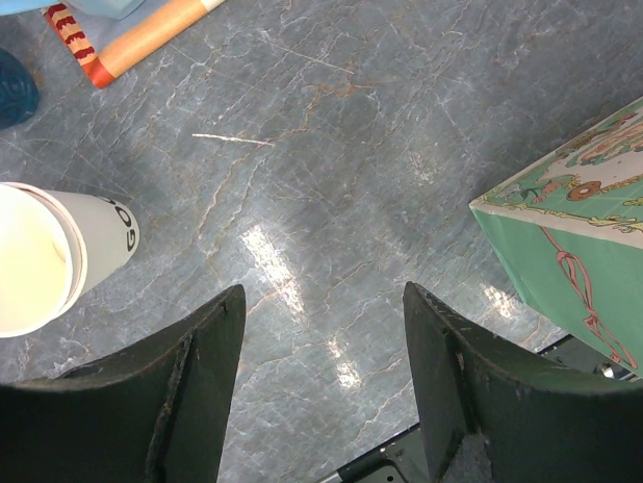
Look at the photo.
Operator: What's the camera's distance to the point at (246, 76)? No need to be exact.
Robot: 34 centimeters.
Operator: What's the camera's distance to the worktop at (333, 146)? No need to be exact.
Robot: 35 centimeters.
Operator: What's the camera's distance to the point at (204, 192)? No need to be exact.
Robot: 35 centimeters.
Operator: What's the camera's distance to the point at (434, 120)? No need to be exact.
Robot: 35 centimeters.
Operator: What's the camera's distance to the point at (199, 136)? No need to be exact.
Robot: 35 centimeters.
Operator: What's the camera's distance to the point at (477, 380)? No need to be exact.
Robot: 8 centimeters.
